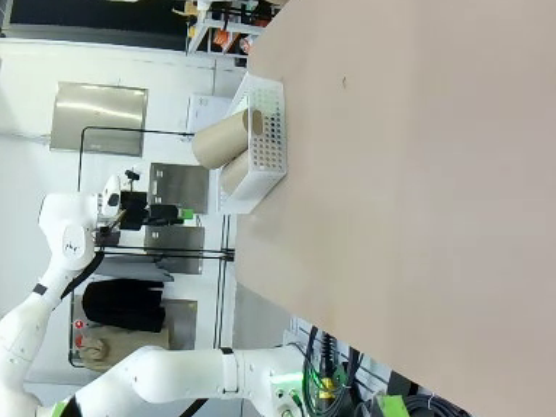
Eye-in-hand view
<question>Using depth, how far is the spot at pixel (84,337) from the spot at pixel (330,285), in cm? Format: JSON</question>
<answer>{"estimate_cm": 374.3}</answer>
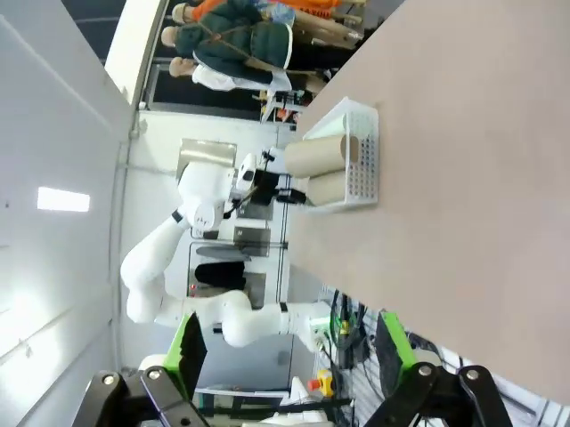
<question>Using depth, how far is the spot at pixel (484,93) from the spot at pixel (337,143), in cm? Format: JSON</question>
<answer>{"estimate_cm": 29.0}</answer>
